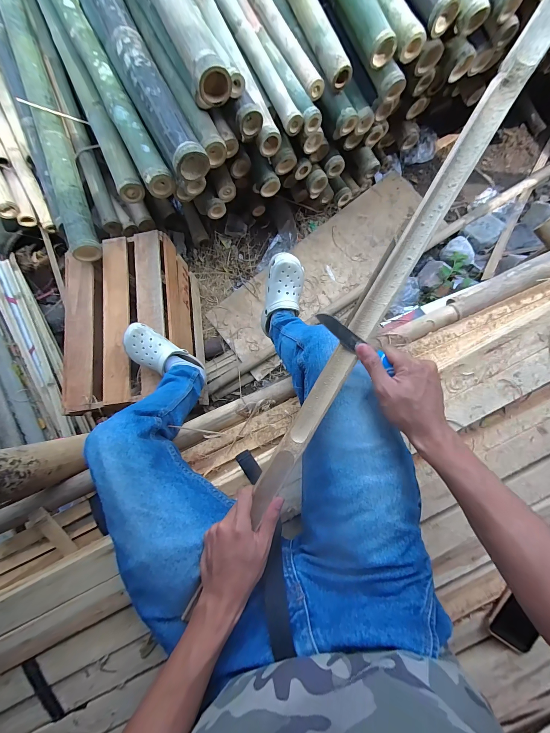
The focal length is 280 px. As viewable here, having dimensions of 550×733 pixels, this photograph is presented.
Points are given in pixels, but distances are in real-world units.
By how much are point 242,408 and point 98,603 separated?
0.380 m

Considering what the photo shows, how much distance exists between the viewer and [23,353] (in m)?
1.136

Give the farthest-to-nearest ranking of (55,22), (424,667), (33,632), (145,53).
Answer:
(55,22), (145,53), (33,632), (424,667)

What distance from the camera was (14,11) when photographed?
3.336 ft

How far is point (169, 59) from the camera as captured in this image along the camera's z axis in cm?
76.1

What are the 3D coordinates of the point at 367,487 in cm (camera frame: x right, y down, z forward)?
(11.5, 15.1, 34.3)

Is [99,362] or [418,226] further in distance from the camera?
[99,362]

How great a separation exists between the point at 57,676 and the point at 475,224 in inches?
74.93

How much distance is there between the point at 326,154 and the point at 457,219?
74.9 cm

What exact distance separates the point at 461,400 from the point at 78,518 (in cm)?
73.4

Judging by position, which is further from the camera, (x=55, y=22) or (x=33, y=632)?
(x=55, y=22)

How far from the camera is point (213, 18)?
0.845 meters

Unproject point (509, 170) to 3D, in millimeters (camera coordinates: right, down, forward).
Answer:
(1128, -942, 1328)

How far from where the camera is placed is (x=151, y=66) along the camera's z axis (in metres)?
0.727

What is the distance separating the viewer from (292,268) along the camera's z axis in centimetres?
73.2

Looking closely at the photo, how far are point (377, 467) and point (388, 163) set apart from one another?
5.111 ft

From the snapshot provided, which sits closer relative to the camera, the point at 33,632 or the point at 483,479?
the point at 483,479

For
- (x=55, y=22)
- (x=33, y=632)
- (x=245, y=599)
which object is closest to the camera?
(x=245, y=599)

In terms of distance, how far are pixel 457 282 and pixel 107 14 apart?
150.4cm

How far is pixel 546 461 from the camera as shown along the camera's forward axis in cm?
46.0

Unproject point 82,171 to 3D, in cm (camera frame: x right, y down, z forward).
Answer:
(-71.1, -71.9, 101.9)

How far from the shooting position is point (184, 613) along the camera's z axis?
0.352 meters

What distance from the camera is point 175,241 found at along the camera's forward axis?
1269 millimetres
